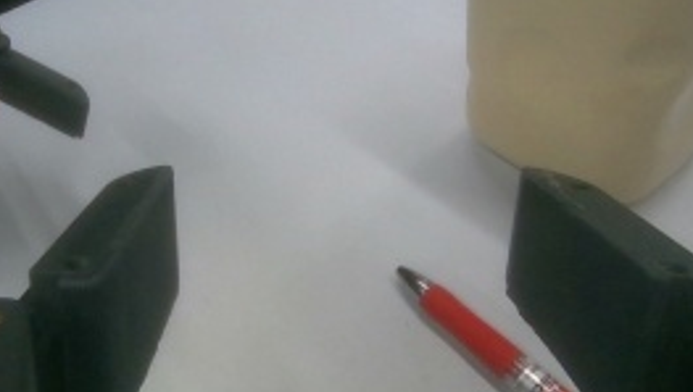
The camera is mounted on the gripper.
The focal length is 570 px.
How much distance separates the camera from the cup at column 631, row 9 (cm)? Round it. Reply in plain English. In camera coordinates, the cup at column 631, row 9 has a depth of 17cm.
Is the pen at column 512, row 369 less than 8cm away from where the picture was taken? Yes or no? no
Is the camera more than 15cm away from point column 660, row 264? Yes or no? no
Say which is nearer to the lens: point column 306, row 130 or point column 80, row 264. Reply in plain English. Between point column 306, row 130 and point column 80, row 264, the one that comes first in depth is point column 80, row 264.
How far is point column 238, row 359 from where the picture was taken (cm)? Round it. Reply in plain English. The range from the camera to point column 238, row 359 is 22cm.
